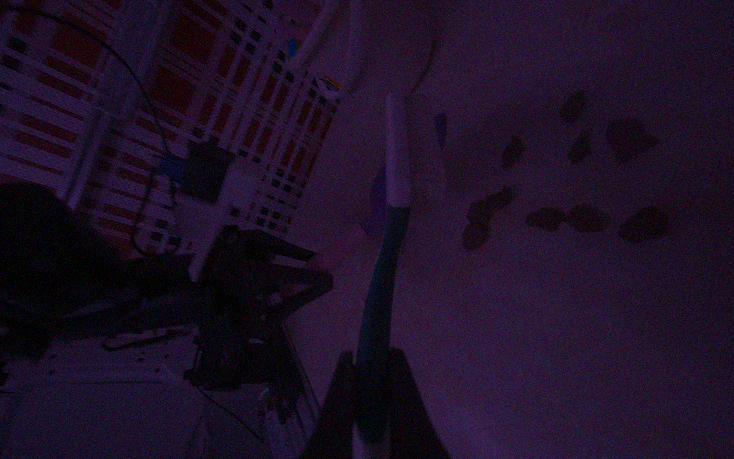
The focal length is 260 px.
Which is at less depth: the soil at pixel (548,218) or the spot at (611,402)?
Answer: the spot at (611,402)
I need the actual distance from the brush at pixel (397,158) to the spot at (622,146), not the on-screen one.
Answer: 19.2 cm
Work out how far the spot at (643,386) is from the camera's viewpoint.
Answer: 15.4 cm
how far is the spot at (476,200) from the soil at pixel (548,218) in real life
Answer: 7.7 cm
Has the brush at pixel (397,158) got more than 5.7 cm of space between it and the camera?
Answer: yes
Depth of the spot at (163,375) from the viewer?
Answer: 37.2 cm
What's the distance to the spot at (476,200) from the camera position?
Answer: 28.4 cm
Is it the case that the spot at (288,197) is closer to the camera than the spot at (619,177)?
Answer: no
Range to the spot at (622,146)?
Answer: 19.4 cm
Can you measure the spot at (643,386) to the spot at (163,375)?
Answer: 52.6 cm
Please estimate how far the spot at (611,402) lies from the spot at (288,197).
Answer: 72.1 cm
